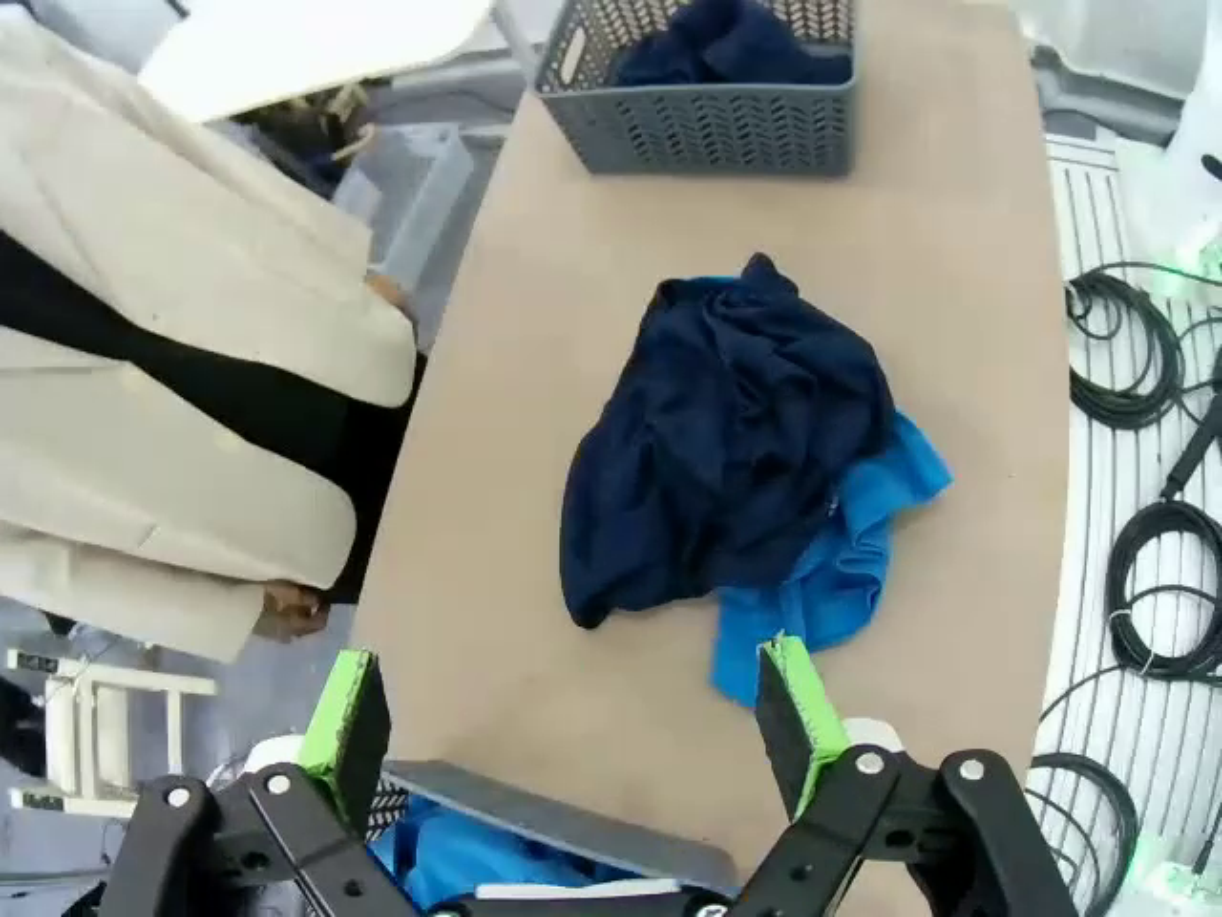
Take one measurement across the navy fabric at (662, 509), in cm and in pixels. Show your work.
Physical size ≈ 28.9 cm
Endpoints: (576, 622), (815, 310)
Size in the image = sqrt((815 - 576)^2 + (622 - 310)^2) = 393 px
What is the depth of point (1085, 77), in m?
1.352
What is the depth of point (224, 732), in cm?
163.7
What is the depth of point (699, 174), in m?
0.644
